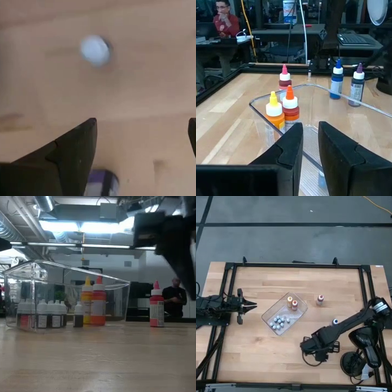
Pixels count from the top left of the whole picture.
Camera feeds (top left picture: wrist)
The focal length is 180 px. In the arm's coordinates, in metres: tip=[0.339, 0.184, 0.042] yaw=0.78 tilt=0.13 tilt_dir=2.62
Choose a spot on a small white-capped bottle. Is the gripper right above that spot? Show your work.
Small white-capped bottle: at (95, 50)
Going straight down, the gripper lands at: (137, 107)
Offset right in the picture ≈ -0.029 m
Offset up in the picture ≈ 0.047 m
Picture right, in the arm's axes = (cos(yaw), sin(yaw)) = (cos(0.78), sin(0.78)) = (0.711, 0.703)
Picture up, in the arm's axes = (-sin(yaw), cos(yaw)) = (-0.703, 0.711)
Move = offset right × picture right + offset up × picture up = -0.029 × (0.711, 0.703) + 0.047 × (-0.703, 0.711) = (-0.054, 0.013) m
Target = tip + move = (0.339, 0.184) + (-0.054, 0.013) = (0.285, 0.197) m
Length of the move = √((-0.054)² + 0.013²) = 0.056 m
Lined up (within 0.02 m)? 0.056 ≥ 0.02, so no
